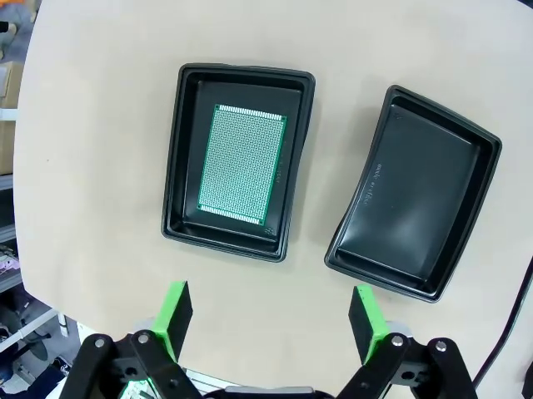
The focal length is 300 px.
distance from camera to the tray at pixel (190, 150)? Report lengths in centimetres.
32.2 centimetres
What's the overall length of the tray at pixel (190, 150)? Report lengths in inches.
7.4 inches
